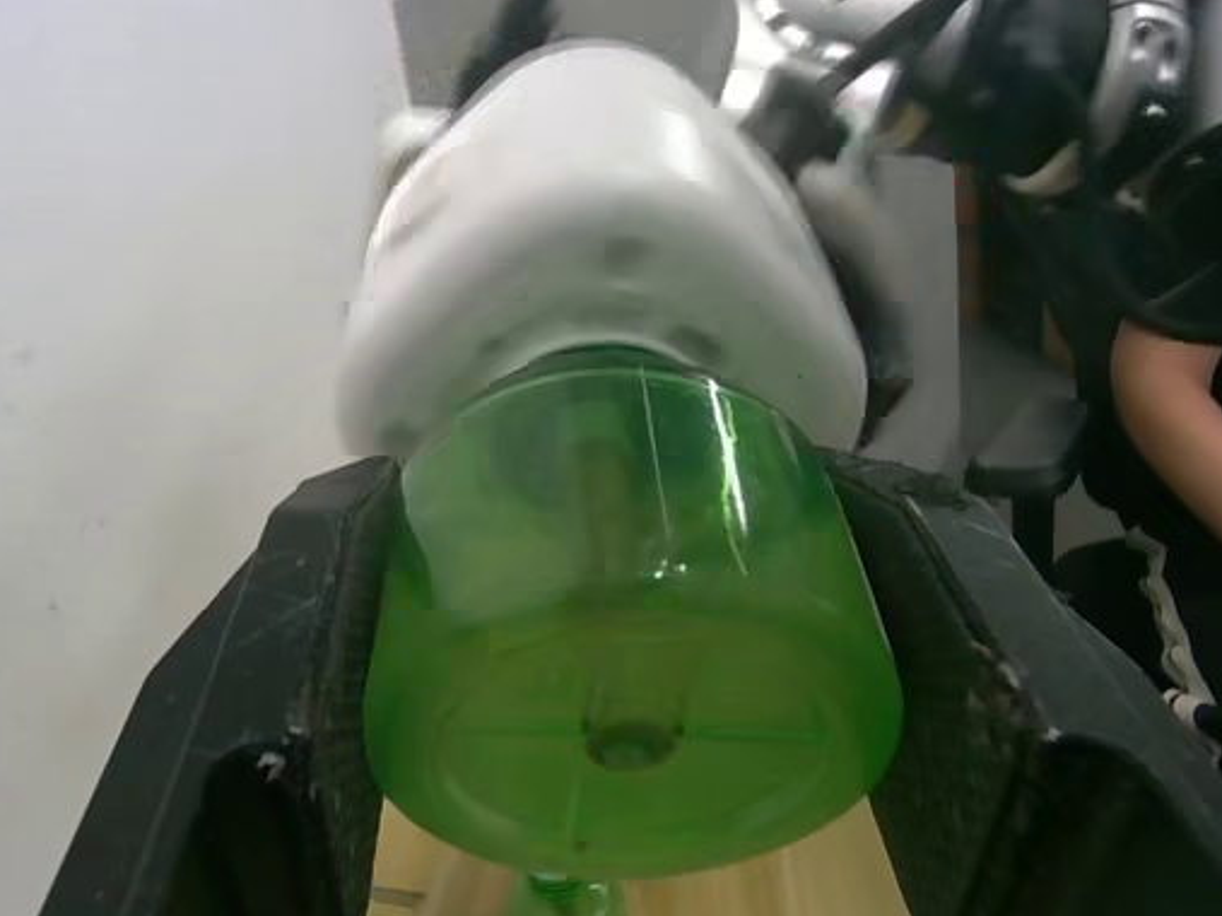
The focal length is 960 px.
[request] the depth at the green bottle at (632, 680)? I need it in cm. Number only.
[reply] 7.4
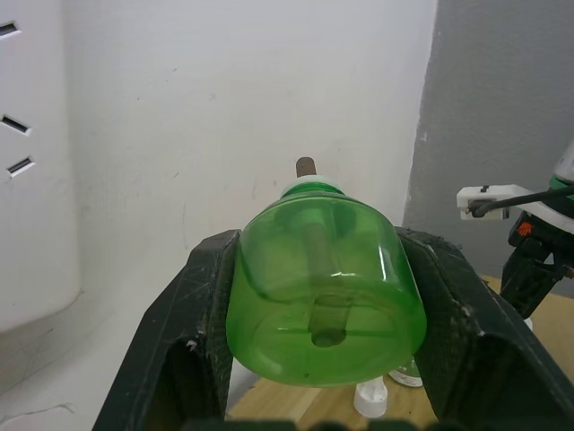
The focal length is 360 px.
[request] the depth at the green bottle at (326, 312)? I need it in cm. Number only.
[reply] 6.8
